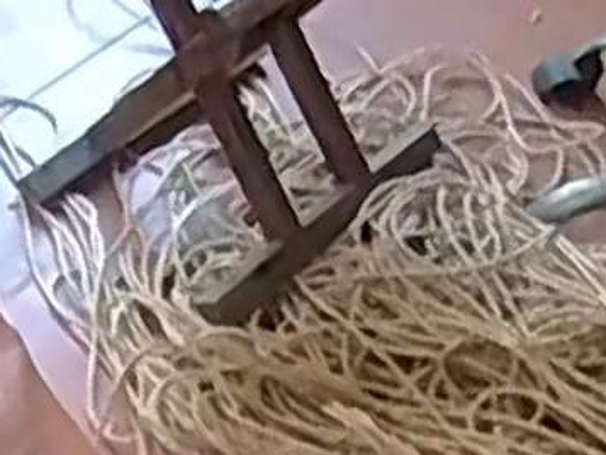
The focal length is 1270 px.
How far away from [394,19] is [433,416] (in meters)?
0.630

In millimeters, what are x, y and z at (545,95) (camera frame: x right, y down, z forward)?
(256, -139, 1365)

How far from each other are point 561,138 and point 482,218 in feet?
0.759

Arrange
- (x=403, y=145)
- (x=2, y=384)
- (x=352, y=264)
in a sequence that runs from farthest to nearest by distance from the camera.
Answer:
(x=403, y=145) > (x=352, y=264) > (x=2, y=384)

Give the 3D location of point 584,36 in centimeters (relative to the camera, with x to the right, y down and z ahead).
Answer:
(28.6, -19.5, 131.6)

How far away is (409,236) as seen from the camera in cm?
109.9

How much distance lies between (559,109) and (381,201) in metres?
0.310

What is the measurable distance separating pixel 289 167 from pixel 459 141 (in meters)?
0.171

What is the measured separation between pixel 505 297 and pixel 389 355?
4.06 inches

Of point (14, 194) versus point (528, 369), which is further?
point (14, 194)

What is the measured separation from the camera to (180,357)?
1.000 m

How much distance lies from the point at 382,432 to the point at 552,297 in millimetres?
186

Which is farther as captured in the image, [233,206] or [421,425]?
[233,206]

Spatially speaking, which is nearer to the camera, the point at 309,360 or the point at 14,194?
the point at 309,360

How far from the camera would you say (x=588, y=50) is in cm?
131.9

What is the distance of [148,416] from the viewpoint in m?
0.973

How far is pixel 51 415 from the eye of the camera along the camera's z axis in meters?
0.318

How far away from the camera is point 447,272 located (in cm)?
105.0

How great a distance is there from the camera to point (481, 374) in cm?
100.5

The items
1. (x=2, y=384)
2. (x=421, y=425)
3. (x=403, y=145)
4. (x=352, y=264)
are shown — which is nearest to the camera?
(x=2, y=384)

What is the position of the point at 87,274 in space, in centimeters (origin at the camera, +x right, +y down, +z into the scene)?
(-18.3, 4.0, 107.8)

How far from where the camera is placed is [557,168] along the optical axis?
49.14 inches

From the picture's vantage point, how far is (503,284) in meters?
1.039
